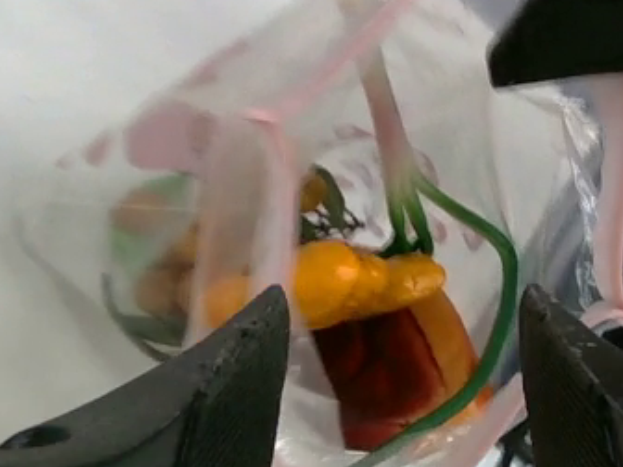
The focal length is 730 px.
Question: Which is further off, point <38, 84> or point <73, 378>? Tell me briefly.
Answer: Seen from the camera, of point <38, 84> and point <73, 378> the further one is point <38, 84>.

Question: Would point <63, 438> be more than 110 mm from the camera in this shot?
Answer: Nope

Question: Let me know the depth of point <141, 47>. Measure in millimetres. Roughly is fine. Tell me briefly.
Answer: Point <141, 47> has a depth from the camera of 541 mm.

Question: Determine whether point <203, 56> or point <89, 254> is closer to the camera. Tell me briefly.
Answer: Out of point <203, 56> and point <89, 254>, closest to the camera is point <89, 254>.

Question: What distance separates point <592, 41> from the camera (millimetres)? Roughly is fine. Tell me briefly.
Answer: Seen from the camera, point <592, 41> lies at a depth of 198 mm.

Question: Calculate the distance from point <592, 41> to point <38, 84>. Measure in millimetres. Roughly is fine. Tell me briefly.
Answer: The real-world distance between point <592, 41> and point <38, 84> is approximately 402 mm.

